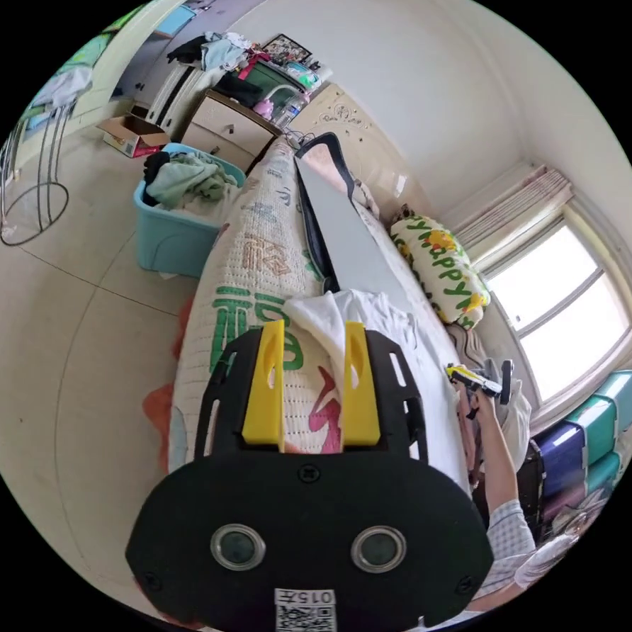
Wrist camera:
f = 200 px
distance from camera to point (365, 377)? approx. 8.2 centimetres
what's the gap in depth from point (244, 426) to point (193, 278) approx. 56.6 centimetres
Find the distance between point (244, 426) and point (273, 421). approx. 1.1 centimetres
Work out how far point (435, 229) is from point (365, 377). approx. 176.8 centimetres
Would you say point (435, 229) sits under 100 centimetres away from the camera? no
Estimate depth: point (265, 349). approx. 9.5 centimetres
